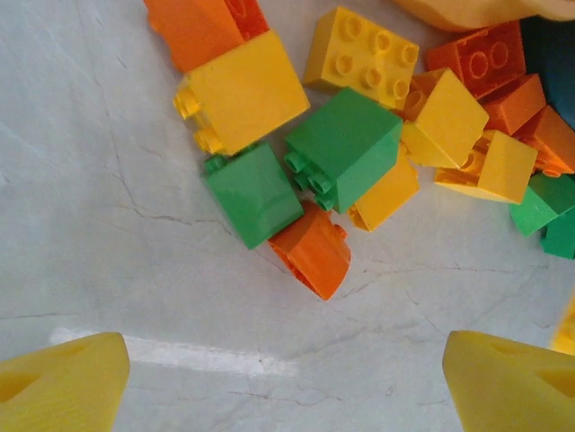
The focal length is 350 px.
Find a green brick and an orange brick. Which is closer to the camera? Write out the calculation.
Green brick: pixel (344, 148), depth ≈ 14.1 cm
Orange brick: pixel (512, 105), depth ≈ 18.2 cm
Depths: 14.1 < 18.2
Closer: green brick
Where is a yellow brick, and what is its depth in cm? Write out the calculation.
Position in the image: (244, 94)
Edge pixels: (219, 56), (261, 138)
Size in pixels = sqrt((261 - 219)^2 + (138 - 56)^2) = 92 px
Physical size ≈ 3.2 cm
Depth = focal length * physical size / size in pixels = 350 * 3.2 / 92 = 12.2 cm
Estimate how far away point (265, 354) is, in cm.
18.8
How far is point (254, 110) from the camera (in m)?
0.13
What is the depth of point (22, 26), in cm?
12.5
